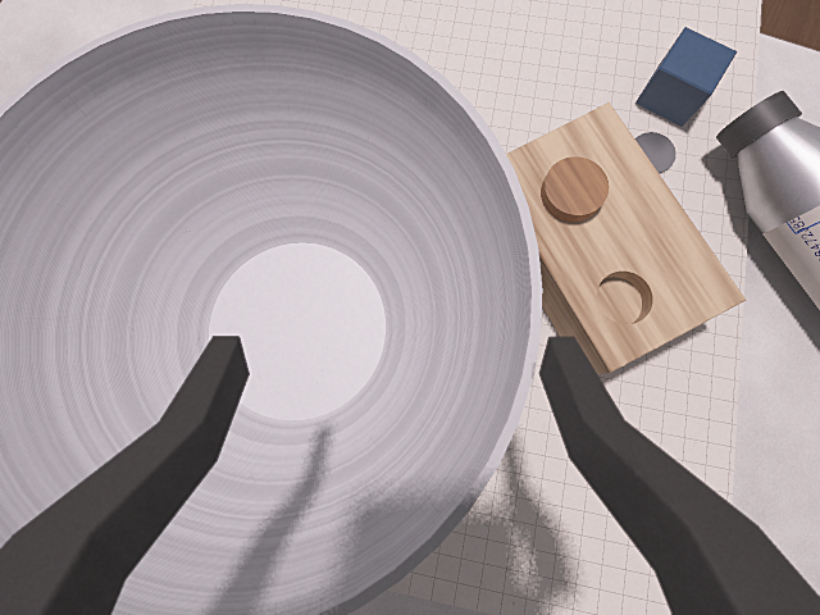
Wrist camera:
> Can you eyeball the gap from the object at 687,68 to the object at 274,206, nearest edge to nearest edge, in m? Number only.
0.13
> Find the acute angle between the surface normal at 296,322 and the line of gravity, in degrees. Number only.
0
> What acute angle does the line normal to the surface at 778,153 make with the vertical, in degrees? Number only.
48
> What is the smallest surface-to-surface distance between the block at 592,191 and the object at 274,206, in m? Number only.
0.03
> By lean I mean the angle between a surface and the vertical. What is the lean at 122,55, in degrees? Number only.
6
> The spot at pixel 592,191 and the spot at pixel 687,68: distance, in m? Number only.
0.09
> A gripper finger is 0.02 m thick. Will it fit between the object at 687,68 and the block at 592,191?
yes
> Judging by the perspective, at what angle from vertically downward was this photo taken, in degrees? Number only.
11
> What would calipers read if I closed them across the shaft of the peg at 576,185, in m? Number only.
0.03
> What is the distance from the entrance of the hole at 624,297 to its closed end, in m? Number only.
0.01
